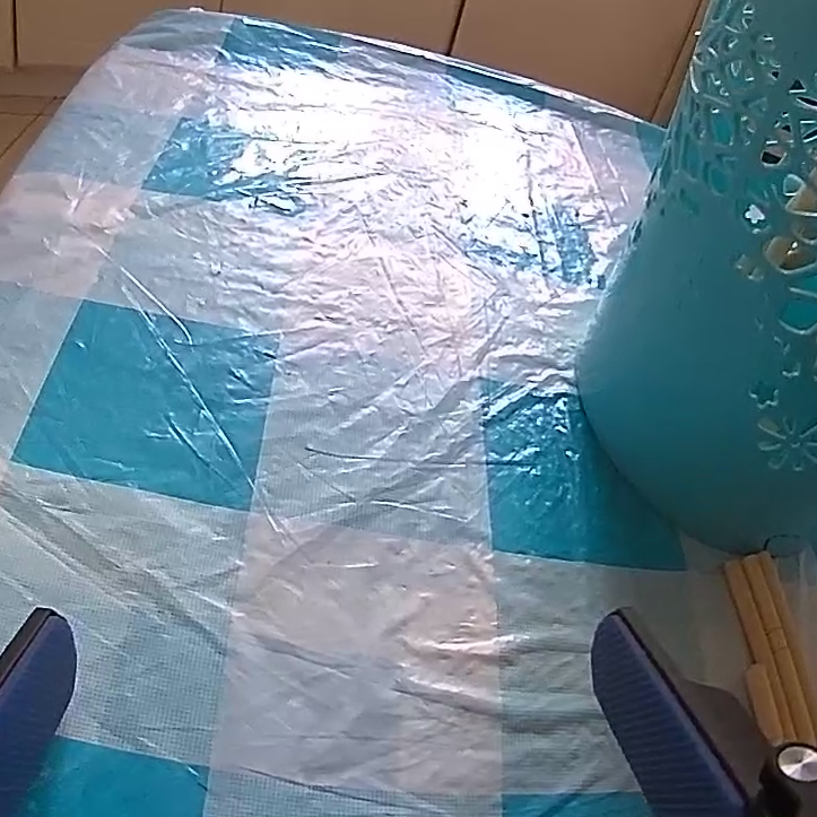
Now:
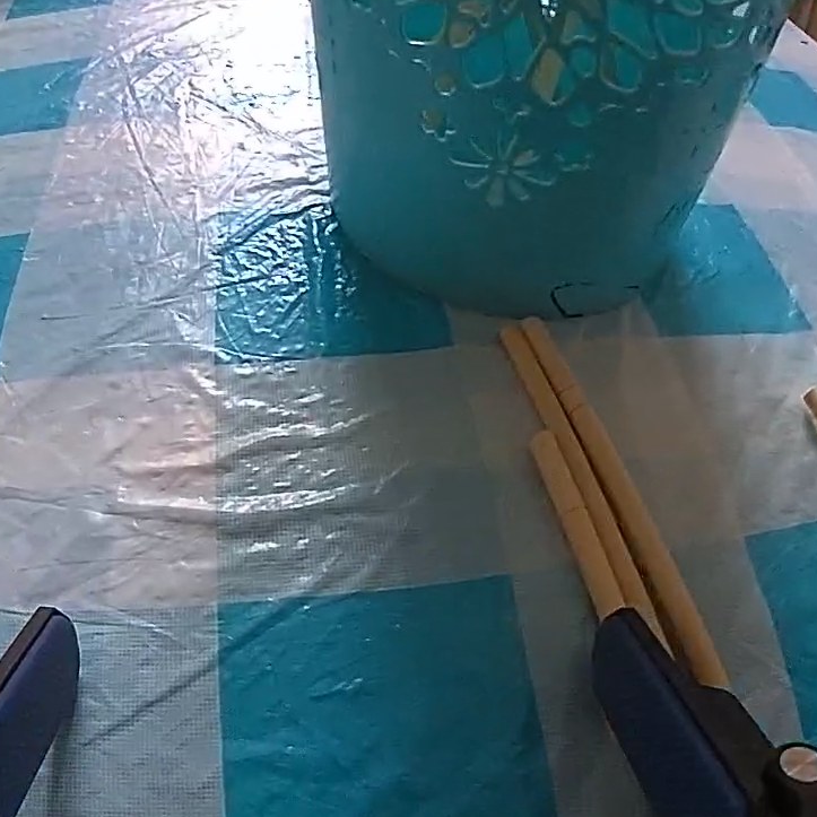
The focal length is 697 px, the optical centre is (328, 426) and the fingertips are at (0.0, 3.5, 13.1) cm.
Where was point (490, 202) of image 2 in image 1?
[770, 464]
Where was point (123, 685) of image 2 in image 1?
out of view
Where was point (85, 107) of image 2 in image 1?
[321, 203]
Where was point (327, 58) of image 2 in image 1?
[674, 288]
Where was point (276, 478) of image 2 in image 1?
[551, 678]
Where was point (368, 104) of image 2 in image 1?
[699, 348]
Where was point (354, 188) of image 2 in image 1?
[629, 402]
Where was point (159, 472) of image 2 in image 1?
[447, 656]
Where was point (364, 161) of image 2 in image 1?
[658, 387]
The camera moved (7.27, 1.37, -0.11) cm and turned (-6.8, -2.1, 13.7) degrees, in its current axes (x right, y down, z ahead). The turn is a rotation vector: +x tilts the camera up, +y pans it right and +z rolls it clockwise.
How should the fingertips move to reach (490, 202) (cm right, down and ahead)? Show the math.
Same point in image 1: (770, 464)
Lens distortion: too large to triangulate
Depth: about 13.7 cm
Right of the camera: about 3.4 cm
Down from the camera: about -4.6 cm
From the fingertips = (right, down, depth) - fingertips = (3.4, -4.6, 13.7) - (0.0, 3.5, 13.1) = (3.4, -8.1, 0.6) cm
If I closed now, would that point be between the fingertips? no
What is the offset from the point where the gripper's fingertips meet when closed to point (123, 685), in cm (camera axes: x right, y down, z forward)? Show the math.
Same point in image 1: out of view, so can't triangulate
Depth: about 11.5 cm
Right of the camera: about -3.7 cm
Down from the camera: about 4.6 cm
From the fingertips = (right, down, depth) - fingertips = (-3.7, 4.6, 11.5) - (0.0, 3.5, 13.1) = (-3.7, 1.1, -1.6) cm
If I closed now, would that point be between the fingertips? maybe
